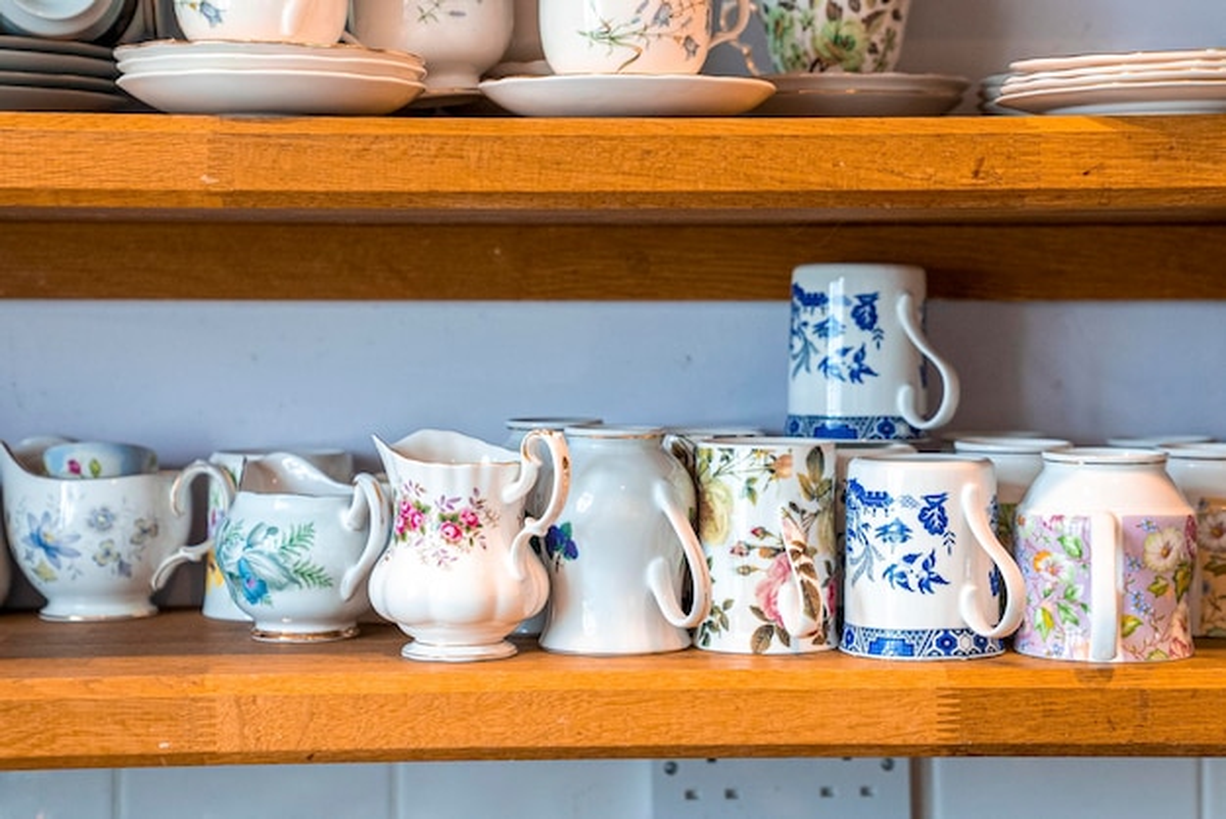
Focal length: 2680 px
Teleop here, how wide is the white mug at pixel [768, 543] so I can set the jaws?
about 0.06 metres

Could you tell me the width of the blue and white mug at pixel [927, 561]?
about 0.08 metres

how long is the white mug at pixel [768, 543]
about 0.10 metres

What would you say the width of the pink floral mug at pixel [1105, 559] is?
about 0.08 metres

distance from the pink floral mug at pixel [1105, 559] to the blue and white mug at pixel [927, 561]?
about 0.08 metres

